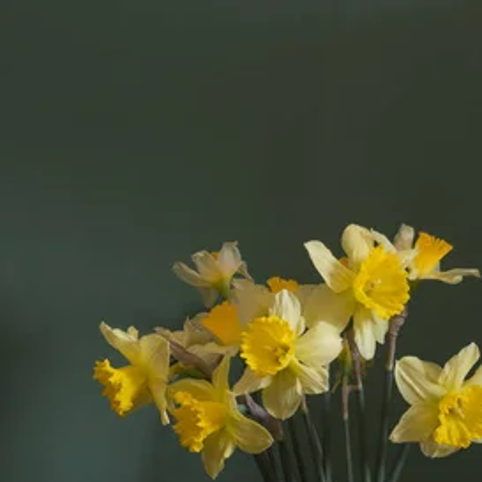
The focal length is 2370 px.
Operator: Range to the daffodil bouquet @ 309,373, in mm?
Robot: I'd say 1416 mm.
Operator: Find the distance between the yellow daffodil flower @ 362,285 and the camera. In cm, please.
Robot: Maybe 142.2 cm.
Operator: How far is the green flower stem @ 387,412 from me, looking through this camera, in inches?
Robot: I'd estimate 58.8 in.
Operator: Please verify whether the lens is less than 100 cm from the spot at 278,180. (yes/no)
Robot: No
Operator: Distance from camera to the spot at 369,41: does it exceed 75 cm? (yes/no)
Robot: Yes
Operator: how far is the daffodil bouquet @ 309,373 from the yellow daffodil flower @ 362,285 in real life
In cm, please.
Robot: They're about 6.2 cm apart.
